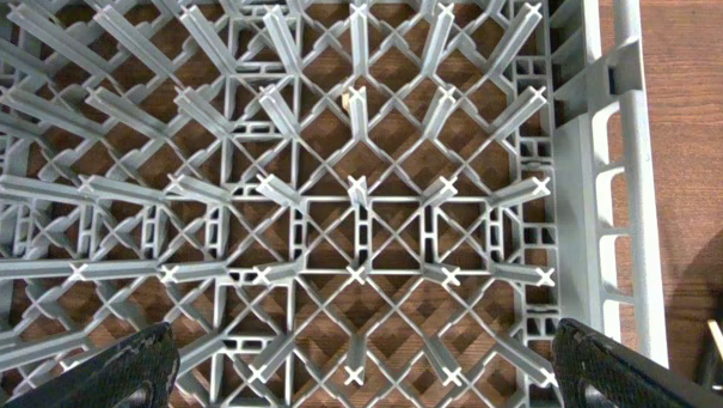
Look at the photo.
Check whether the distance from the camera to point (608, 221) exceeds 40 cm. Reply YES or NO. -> NO
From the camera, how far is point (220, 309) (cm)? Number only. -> 29.5
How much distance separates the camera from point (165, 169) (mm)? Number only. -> 314
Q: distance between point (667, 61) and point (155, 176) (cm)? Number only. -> 43.6
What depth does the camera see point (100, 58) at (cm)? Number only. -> 30.8
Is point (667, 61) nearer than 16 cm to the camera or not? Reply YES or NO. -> NO
